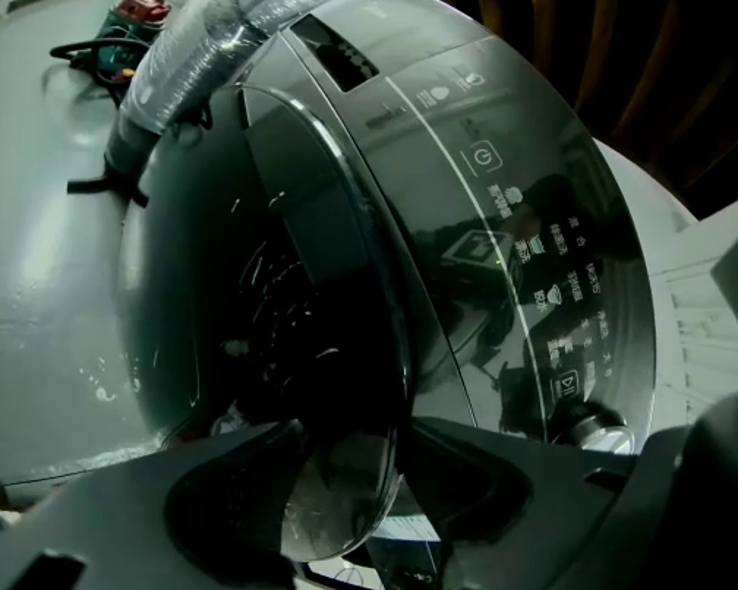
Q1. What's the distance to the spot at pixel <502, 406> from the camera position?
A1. ~115mm.

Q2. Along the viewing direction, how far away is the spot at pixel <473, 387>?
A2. ~121mm.

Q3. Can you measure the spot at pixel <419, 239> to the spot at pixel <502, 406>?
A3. ~111mm.

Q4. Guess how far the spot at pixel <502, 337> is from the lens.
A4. ~113mm.

